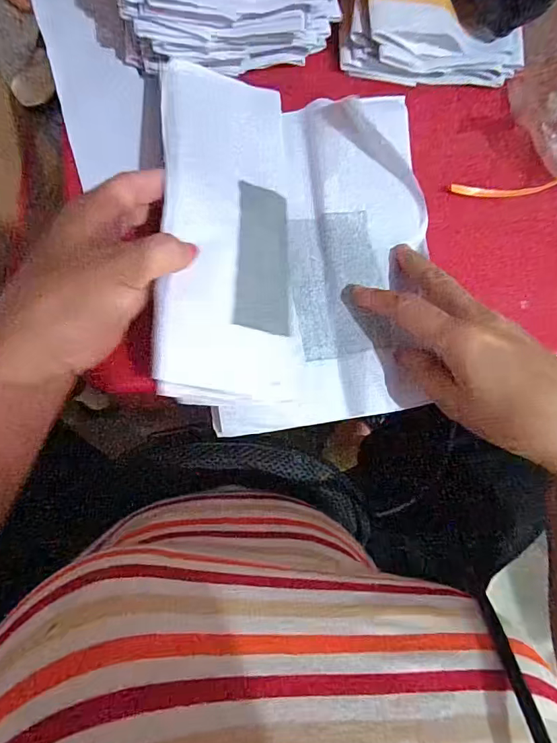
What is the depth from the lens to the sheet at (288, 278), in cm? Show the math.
Edge pixels: (237, 79), (237, 436)
Physical size parallel to the image plane ≈ 24.9 cm
Apparent size = 436 - 79 = 357 px
Focal length ≈ 440 px
Depth = focal length × physical size / apparent size = 440 × 24.9 / 357 = 30.7 cm
